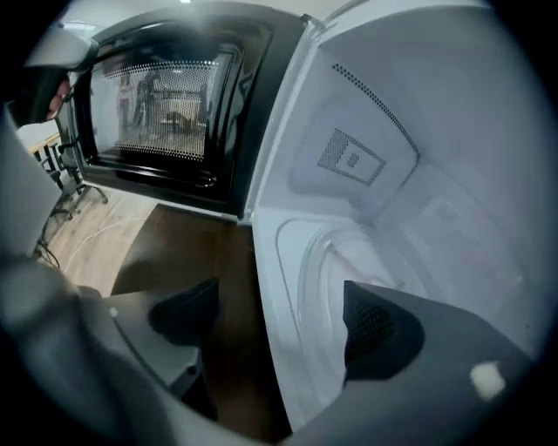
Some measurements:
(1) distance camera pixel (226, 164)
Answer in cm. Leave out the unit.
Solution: 13.9
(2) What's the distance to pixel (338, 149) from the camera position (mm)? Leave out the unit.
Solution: 160
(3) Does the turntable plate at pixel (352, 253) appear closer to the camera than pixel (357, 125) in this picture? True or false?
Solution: false
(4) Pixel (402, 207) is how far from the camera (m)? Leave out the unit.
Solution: 0.207
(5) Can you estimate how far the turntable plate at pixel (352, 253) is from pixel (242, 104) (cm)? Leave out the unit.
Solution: 22.1
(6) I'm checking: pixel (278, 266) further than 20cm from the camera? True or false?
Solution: false
